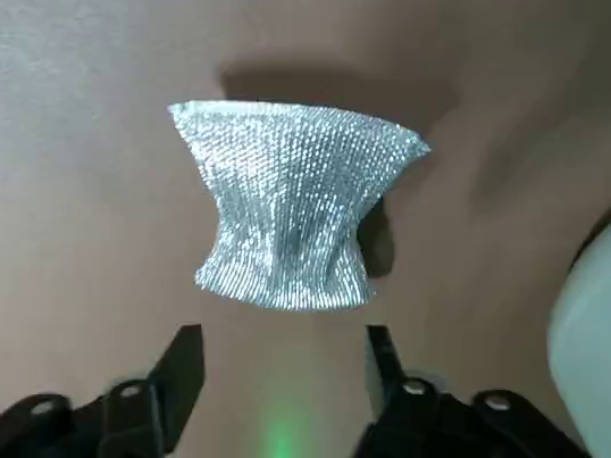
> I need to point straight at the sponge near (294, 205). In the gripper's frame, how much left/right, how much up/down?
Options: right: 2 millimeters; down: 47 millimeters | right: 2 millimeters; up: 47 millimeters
right: 2 millimeters; up: 47 millimeters
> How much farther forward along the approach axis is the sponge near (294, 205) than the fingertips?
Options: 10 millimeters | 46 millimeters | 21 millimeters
10 millimeters
